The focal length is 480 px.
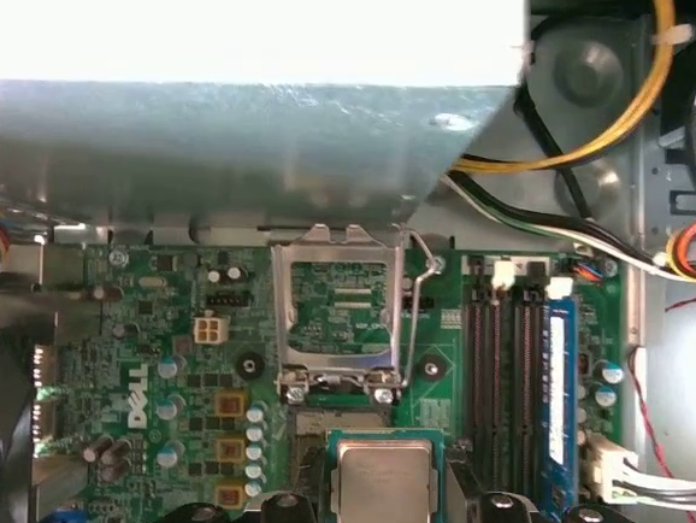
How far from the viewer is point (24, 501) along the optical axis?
0.474 ft

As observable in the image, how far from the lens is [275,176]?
111 mm

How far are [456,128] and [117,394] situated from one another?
18.3cm

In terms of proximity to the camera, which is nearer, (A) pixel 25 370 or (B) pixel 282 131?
(B) pixel 282 131

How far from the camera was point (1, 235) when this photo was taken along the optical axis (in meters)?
0.15

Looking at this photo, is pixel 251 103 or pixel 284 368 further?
pixel 284 368

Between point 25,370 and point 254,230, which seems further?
point 254,230

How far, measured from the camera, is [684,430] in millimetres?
206

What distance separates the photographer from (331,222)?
18.4cm

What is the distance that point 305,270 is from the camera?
0.20m

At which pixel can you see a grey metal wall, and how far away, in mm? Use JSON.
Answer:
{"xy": [239, 151], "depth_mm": 91}

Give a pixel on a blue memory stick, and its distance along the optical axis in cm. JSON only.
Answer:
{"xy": [558, 391], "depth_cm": 17.3}

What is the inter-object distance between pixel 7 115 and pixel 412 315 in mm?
141

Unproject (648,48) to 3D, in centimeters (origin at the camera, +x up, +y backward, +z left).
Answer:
(9.2, -20.6, -13.1)

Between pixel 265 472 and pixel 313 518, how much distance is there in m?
0.10

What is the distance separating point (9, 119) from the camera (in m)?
0.08

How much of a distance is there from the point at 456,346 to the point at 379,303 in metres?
0.04

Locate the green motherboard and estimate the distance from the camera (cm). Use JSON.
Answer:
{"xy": [164, 345], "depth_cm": 19.8}

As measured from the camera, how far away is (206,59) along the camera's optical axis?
0.194 ft

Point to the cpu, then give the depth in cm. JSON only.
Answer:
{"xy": [385, 486], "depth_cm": 14.6}

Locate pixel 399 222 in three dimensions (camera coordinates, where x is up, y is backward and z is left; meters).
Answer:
(0.015, -0.180, -0.019)
